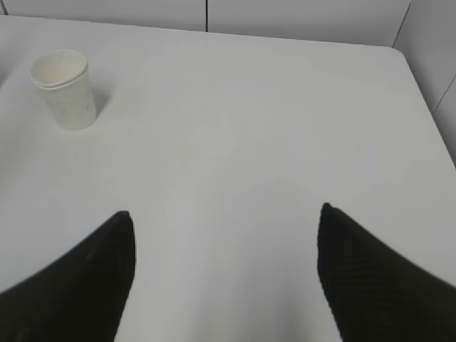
The gripper must shift which way to line up with the cup, left or right? Answer: Left, that's it.
Tell me the distance from the camera to the cup. Answer in millimetres. Answer: Estimated at 433 millimetres.
